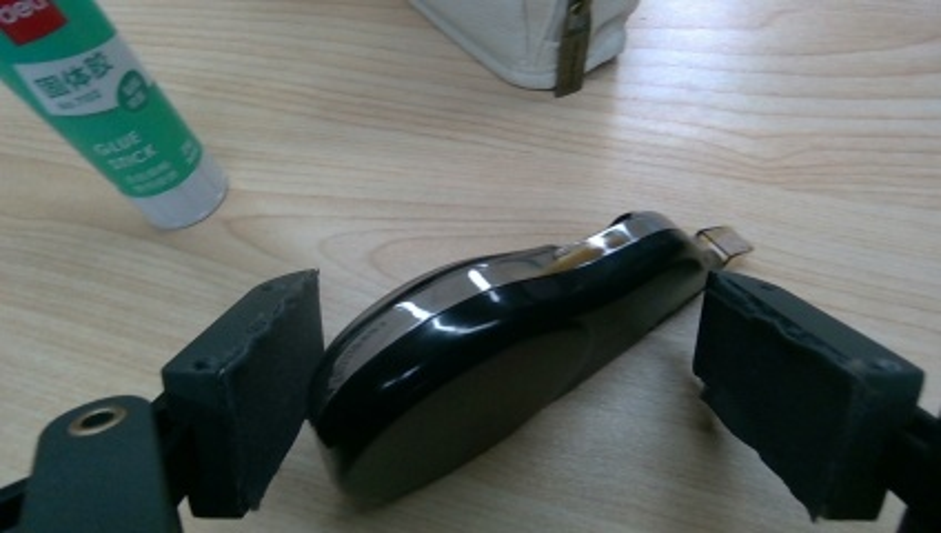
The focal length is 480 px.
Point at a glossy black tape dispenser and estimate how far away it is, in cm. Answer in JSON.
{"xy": [476, 345], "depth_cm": 6.5}
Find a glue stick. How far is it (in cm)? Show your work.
Pixel: (74, 72)
Opposite edges: (66, 137), (147, 75)
Apparent span = √((147 − 66)² + (137 − 75)²) = 102 px
Actual span ≈ 2.2 cm
Distance from the camera = focal length × actual span / apparent span = 480 × 2.2 / 102 = 10.4 cm
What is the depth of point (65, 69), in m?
0.097
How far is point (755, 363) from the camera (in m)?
0.074
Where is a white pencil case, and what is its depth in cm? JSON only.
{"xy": [540, 41], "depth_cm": 13.9}
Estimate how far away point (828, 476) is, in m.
0.062
